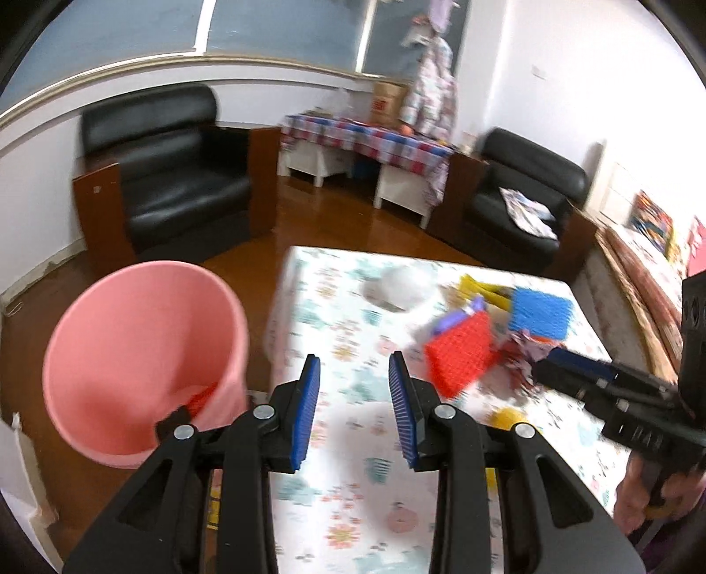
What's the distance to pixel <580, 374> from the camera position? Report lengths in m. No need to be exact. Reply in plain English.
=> It's 0.1 metres away.
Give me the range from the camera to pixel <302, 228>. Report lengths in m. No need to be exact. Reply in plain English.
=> The depth is 1.4 metres.
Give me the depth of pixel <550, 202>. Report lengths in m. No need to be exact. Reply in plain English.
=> Around 1.3 metres.
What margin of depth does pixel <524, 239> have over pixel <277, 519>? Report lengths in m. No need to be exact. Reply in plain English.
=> About 1.0 metres further away.
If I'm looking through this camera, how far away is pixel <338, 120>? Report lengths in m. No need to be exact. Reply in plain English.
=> Estimated at 1.6 metres.
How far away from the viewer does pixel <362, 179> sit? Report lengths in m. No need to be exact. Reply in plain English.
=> It's roughly 2.2 metres from the lens.
